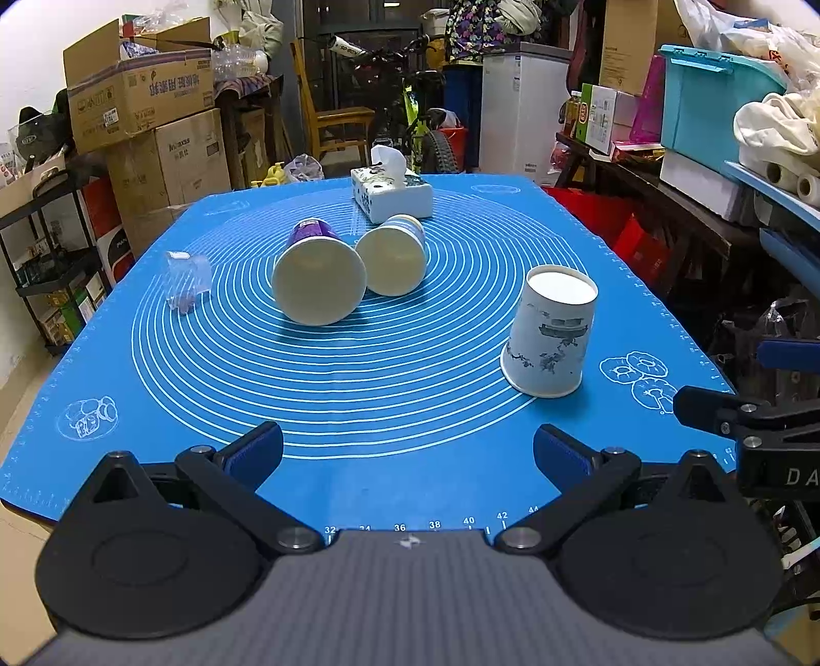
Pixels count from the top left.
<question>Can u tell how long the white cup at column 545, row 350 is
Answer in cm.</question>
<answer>9.4 centimetres.</answer>
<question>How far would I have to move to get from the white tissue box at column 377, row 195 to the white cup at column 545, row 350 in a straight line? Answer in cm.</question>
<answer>32.9 centimetres.</answer>
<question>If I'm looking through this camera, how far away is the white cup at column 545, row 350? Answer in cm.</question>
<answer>24.4 centimetres.</answer>
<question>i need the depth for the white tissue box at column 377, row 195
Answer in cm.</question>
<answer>47.6 centimetres.</answer>
